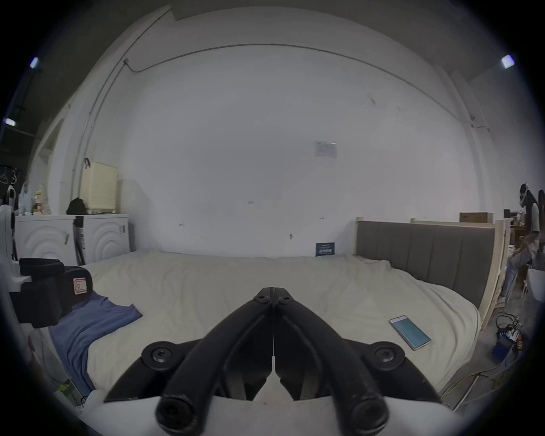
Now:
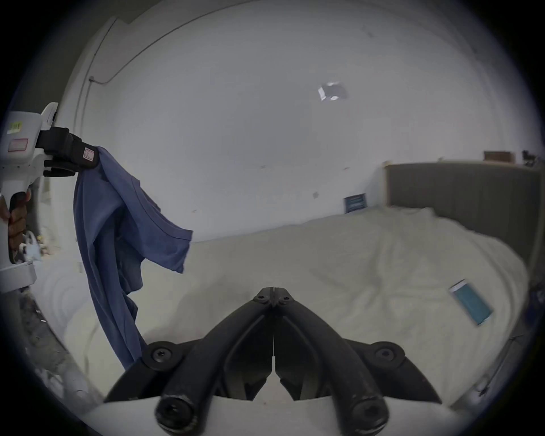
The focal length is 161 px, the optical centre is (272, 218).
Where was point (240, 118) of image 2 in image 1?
[242, 155]
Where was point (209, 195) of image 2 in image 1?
[199, 215]
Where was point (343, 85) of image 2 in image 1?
[336, 147]
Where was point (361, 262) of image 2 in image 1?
[315, 293]
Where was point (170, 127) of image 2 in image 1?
[180, 144]
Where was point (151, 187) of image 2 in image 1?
[148, 192]
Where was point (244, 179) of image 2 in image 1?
[233, 210]
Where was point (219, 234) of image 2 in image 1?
[200, 253]
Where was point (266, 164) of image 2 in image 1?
[255, 201]
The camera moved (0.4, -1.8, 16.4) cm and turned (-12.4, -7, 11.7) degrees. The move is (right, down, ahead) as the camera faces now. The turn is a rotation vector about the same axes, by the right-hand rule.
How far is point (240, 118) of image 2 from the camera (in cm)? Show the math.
Same point in image 1: (242, 155)
Lens distortion: too large to triangulate
Depth by eye ≈ 105.9 cm
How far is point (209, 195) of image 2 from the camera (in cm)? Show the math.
Same point in image 1: (199, 215)
Lens distortion: small
Without the rotation = (199, 215) rotated by (12.4, 7, -11.7) degrees = (218, 193)
Disparity in x = 218 − 209 = 9 px, too small to triangulate
Depth by eye ≈ 120.2 cm
